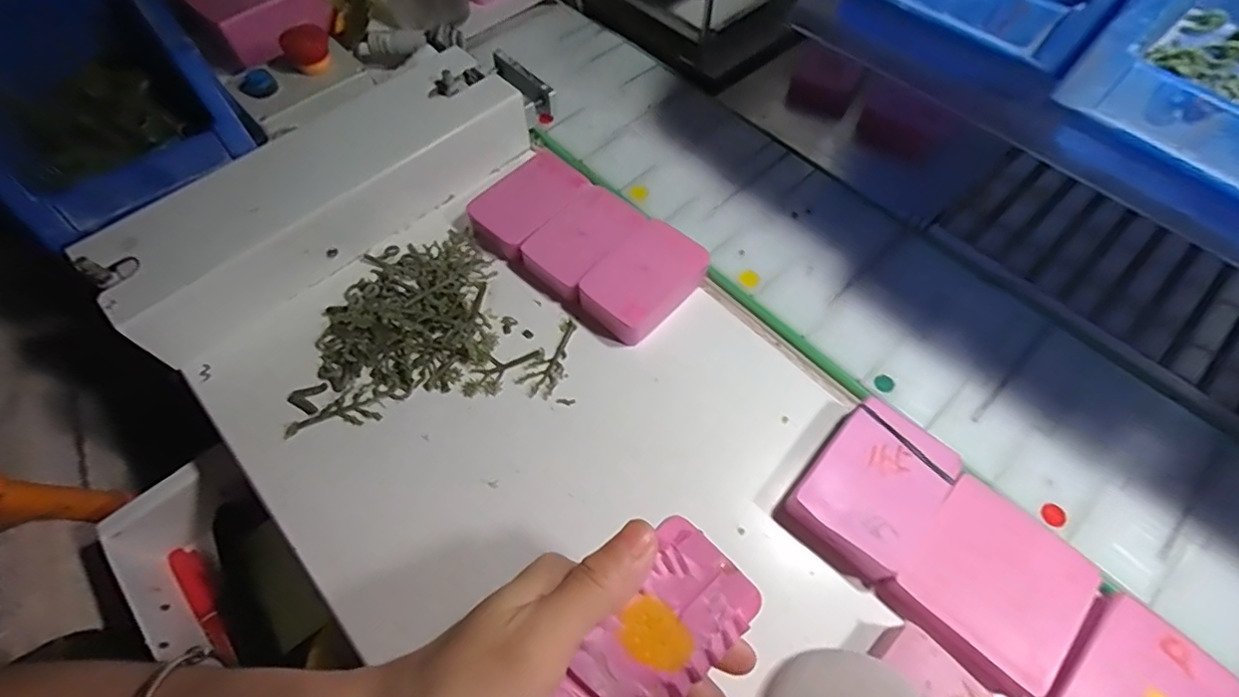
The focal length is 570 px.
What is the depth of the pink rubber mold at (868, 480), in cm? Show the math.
Opposite edges: (920, 428), (824, 558)
Real span ≈ 7.9 cm
Apparent span = √((920 − 824)² + (558 − 428)²) = 162 px
Depth = focal length × real span ÷ apparent span = 570 × 7.9 ÷ 162 = 27.8 cm
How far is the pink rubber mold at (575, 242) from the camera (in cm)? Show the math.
Opposite edges: (620, 198), (542, 285)
Real span ≈ 7.2 cm
Apparent span = √((620 − 542)² + (285 − 198)²) = 117 px
Depth = focal length × real span ÷ apparent span = 570 × 7.2 ÷ 117 = 35.1 cm
